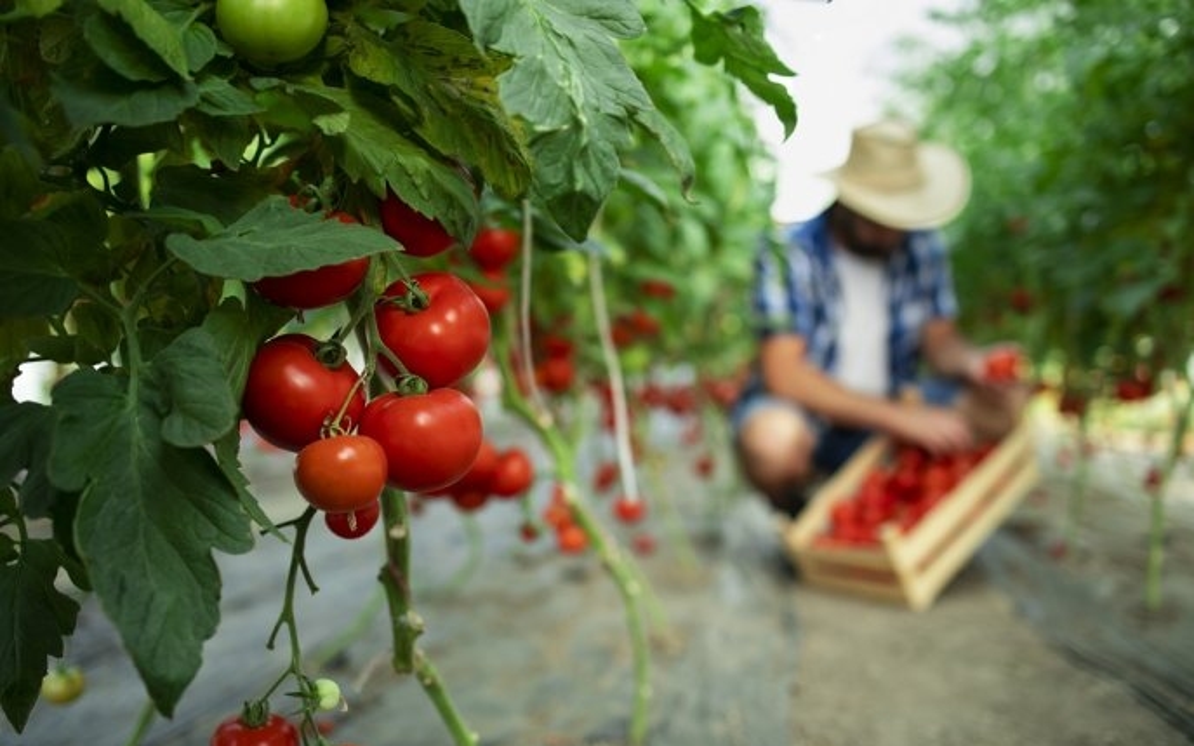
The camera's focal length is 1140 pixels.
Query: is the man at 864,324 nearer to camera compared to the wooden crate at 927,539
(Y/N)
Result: N.
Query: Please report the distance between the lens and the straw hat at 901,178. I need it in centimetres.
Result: Roughly 246.3 cm.
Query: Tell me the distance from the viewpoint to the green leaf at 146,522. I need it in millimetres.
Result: Roughly 714 mm.
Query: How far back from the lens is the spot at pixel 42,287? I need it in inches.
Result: Roughly 29.0 in.
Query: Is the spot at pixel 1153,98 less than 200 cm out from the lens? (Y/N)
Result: Y.
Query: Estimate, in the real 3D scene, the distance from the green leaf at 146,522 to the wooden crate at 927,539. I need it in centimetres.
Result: Roughly 158.9 cm.
